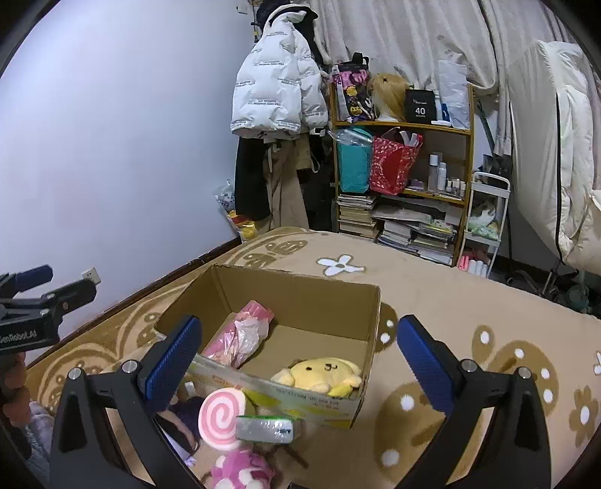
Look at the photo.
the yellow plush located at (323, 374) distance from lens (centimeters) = 21.6
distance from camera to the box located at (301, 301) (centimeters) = 31.2
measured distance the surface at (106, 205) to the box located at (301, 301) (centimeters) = 110.0
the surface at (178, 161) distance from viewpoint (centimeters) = 105.2
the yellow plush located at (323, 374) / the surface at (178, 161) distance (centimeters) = 122.7
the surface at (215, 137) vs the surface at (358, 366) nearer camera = surface at (358, 366)
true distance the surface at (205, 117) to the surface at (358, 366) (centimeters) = 135.3
